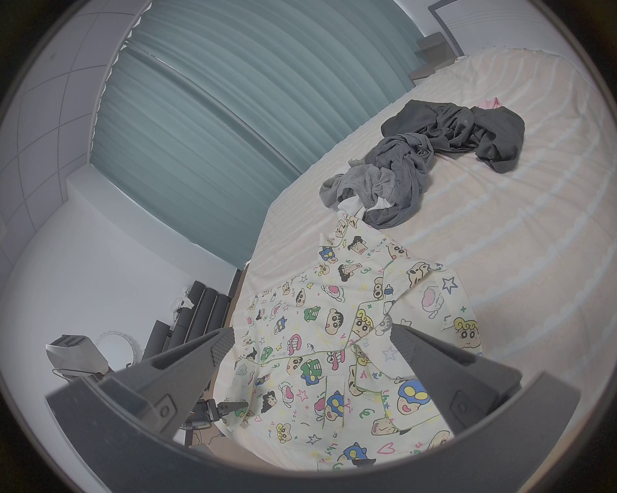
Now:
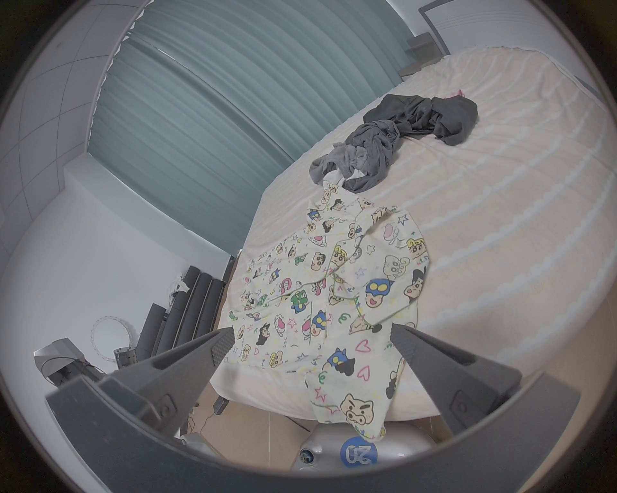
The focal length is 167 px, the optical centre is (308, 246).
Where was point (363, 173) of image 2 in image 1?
[390, 204]
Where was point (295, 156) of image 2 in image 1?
[303, 169]
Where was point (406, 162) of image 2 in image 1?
[445, 191]
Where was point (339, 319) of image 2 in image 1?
[361, 414]
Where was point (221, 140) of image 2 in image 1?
[223, 152]
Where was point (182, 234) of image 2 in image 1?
[187, 247]
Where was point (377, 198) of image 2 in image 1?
[410, 241]
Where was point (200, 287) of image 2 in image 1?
[204, 304]
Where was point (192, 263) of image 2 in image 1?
[197, 278]
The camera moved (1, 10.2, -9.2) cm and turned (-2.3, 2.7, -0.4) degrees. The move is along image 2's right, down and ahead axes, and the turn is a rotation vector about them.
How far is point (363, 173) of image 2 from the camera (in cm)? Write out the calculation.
In image 1: (390, 204)
Lens distortion: too large to triangulate
Depth: about 44.5 cm
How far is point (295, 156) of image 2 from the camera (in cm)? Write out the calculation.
In image 1: (303, 169)
Lens distortion: too large to triangulate
Depth: about 148.7 cm
